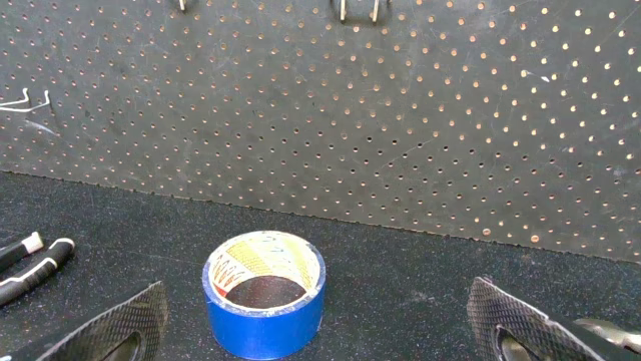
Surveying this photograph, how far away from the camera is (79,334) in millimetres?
65

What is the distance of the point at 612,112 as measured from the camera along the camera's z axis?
11.46 inches

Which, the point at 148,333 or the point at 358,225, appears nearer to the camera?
the point at 148,333

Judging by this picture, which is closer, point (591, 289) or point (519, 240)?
point (591, 289)

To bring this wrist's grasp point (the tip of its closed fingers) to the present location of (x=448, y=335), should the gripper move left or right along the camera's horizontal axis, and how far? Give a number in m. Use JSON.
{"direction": "right", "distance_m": 0.101}

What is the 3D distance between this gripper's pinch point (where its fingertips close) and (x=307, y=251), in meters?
0.165

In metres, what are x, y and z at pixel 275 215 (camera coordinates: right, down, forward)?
(-0.050, 0.037, 0.385)

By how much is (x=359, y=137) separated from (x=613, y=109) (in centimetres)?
22.8

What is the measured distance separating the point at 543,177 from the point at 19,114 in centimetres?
62.0

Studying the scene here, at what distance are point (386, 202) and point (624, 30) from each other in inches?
9.77

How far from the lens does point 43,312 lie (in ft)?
0.828

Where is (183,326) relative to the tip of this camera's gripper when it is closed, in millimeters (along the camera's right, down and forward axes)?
(-103, 78, 150)

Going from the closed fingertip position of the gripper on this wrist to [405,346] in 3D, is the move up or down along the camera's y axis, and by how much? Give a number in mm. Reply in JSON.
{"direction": "down", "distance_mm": 91}

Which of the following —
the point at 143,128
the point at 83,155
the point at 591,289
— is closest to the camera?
the point at 591,289

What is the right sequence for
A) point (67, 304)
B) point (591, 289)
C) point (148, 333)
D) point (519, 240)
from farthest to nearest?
1. point (519, 240)
2. point (591, 289)
3. point (67, 304)
4. point (148, 333)

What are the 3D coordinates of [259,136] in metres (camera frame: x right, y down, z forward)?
(-0.067, -0.053, 0.373)

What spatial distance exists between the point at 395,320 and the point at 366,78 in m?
0.220

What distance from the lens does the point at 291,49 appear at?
0.321m

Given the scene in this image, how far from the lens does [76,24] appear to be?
1.145ft

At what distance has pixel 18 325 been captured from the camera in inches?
9.53

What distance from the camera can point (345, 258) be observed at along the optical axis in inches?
12.77

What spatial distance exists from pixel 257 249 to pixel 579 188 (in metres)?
0.320

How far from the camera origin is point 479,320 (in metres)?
0.092

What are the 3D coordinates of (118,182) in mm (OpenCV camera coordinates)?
(-268, -2, 437)

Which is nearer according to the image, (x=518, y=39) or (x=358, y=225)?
(x=518, y=39)

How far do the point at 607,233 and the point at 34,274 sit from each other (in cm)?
54.8

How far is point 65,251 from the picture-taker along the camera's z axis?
304mm
